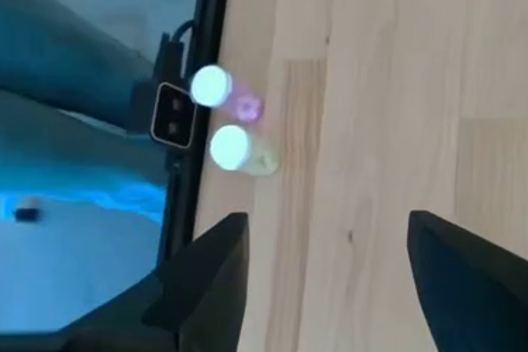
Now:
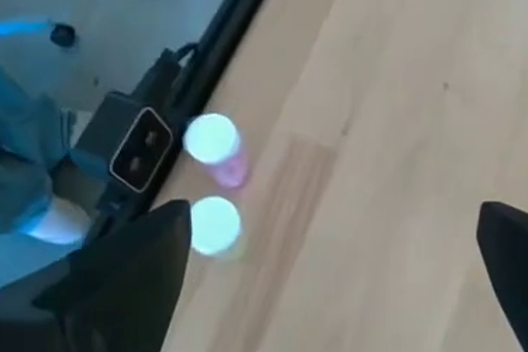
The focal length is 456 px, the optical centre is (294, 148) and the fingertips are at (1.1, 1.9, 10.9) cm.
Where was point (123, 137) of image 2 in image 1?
[153, 110]
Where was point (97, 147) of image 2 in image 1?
[140, 124]
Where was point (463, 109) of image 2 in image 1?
out of view
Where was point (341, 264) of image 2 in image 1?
[354, 147]
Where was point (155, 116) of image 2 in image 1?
[172, 87]
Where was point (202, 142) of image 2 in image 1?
[203, 92]
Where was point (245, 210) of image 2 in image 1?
[269, 132]
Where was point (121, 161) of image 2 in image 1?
[159, 129]
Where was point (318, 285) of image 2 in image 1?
[341, 169]
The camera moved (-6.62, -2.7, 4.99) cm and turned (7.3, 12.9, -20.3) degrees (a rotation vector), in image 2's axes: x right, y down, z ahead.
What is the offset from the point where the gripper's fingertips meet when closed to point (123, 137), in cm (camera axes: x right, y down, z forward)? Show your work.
Match in image 1: (153, 110)
Lens distortion: small
With the camera's turn undone = (153, 110) rotated by (-7.3, -12.9, 20.3) degrees = (49, 97)
Shift in x = 49 − 123 = -74 px
Pixels from centre = 49 − 294 = -245 px
Depth = (focal length × move right − pixels from centre × move ahead) / shift = (456 × (-6.62) − (-245) × 4.99) / (-74) = (-3018.72 − (-1222.55)) / (-74) = -1796.17 / (-74) = 24.3 cm
Right of the camera = (x − centre x) × depth / focal length = (123 − 294) × 24.3 / 456 = -9.1 cm
Down from the camera = (y − centre y) × depth / focal length = (137 − 148) × 24.3 / 456 = -0.6 cm
Offset = (right, down, depth) − fingertips = (-9.1, -0.6, 24.3) − (1.1, 1.9, 10.9) = (-10.2, -2.5, 13.4) cm
Is that point where the fingertips would close? no
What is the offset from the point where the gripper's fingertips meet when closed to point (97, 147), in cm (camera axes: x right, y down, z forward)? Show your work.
Match in image 1: (140, 124)
Lens distortion: small
With the camera's turn undone = (140, 124) rotated by (-7.3, -12.9, 20.3) degrees = (28, 105)
Shift in x = 28 − 97 = -69 px
Pixels from centre = 28 − 294 = -266 px
Depth = (focal length × move right − pixels from centre × move ahead) / shift = (456 × (-6.62) − (-266) × 4.99) / (-69) = (-3018.72 − (-1327.34)) / (-69) = -1691.38 / (-69) = 24.5 cm
Right of the camera = (x − centre x) × depth / focal length = (97 − 294) × 24.5 / 456 = -10.6 cm
Down from the camera = (y − centre y) × depth / focal length = (147 − 148) × 24.5 / 456 = -0.1 cm
Offset = (right, down, depth) − fingertips = (-10.6, -0.1, 24.5) − (1.1, 1.9, 10.9) = (-11.7, -2.0, 13.6) cm
Is that point where the fingertips would close? no
